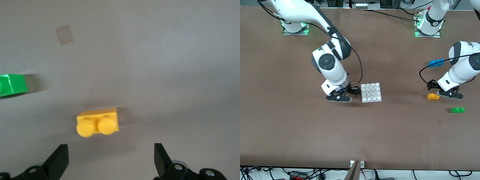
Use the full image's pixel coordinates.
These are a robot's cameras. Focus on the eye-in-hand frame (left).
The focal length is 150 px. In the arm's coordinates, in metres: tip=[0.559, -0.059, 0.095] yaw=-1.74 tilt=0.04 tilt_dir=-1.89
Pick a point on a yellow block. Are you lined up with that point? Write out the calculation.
Yellow block: pixel (98, 122)
Spot straight below the gripper: (112, 130)
Error right in the image ≈ -0.022 m
Error up in the image ≈ 0.009 m
Image right, in the arm's axes = (cos(yaw), sin(yaw)) = (cos(-1.74), sin(-1.74)) = (-0.168, -0.986)
Image up, in the arm's axes = (-sin(yaw), cos(yaw)) = (0.986, -0.168)
Move = error right * image right + error up * image up = -0.022 * (-0.168, -0.986) + 0.009 * (0.986, -0.168) = (0.013, 0.020) m
Target = tip + move = (0.559, -0.059) + (0.013, 0.020) = (0.572, -0.039) m
Distance to move = sqrt(0.013^2 + 0.020^2) = 0.024 m
Lined up (within 0.02 m)? 0.024 >= 0.02, so no
